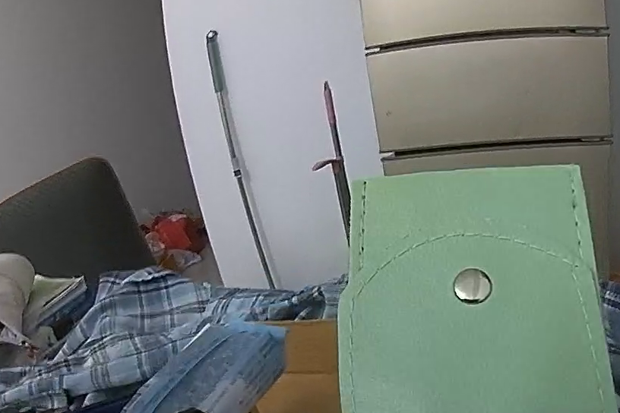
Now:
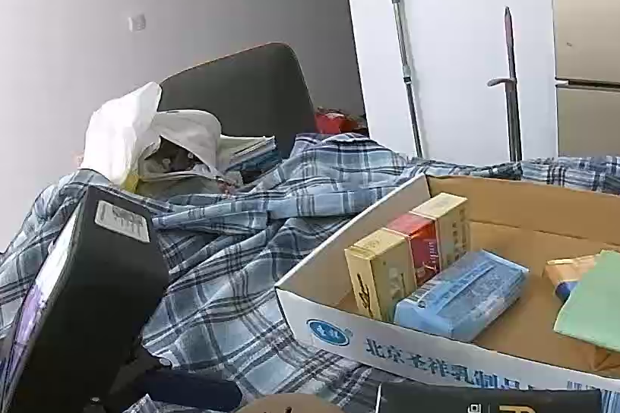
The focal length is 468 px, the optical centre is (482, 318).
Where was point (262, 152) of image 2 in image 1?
[73, 297]
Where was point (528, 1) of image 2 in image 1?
[346, 72]
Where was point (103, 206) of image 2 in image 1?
moved
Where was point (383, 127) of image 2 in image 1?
[220, 228]
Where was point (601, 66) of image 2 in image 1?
[426, 130]
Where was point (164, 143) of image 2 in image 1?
out of view
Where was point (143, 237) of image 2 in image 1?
moved
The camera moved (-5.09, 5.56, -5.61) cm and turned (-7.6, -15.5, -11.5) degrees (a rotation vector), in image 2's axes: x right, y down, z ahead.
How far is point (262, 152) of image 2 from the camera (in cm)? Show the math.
Match in image 1: (73, 297)
Lens distortion: too large to triangulate
Depth by eye ~ 56.5 cm
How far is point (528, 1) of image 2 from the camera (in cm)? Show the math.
Match in image 1: (346, 72)
Lens distortion: too large to triangulate
Depth by eye ~ 130.7 cm
